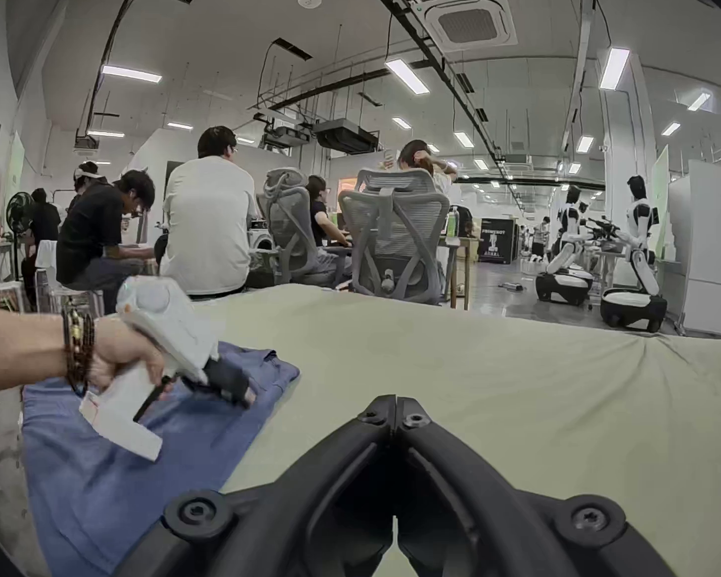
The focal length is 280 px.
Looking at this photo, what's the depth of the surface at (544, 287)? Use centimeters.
Its depth is about 306.1 cm.

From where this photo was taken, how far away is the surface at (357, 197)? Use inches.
The camera is 47.8 in from the surface at (357, 197).

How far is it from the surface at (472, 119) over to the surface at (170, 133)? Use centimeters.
About 717.4 cm, straight-line.

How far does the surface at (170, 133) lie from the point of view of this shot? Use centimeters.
I'd say 511.0 cm.

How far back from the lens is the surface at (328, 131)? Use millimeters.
Its depth is about 6305 mm.

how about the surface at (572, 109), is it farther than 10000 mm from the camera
No.

